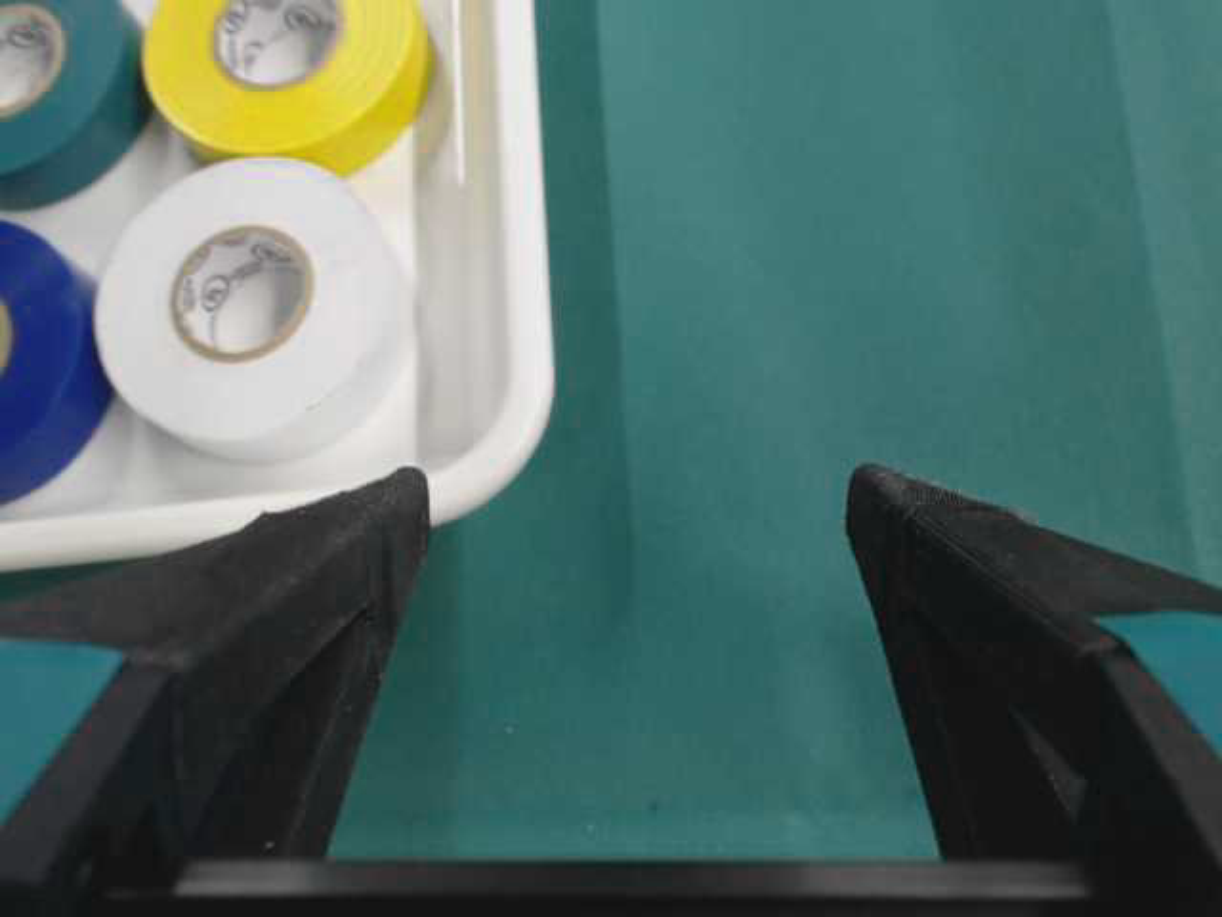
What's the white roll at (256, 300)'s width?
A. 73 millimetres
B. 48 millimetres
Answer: A
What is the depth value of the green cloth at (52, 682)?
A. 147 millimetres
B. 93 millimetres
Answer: B
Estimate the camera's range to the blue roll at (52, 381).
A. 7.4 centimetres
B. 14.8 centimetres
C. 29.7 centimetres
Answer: C
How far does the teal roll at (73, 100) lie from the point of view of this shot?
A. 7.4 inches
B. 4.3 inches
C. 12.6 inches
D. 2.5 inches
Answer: C
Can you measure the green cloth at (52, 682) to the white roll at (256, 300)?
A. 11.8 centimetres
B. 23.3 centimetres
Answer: B
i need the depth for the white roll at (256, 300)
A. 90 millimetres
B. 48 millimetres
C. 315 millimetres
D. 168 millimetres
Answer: C
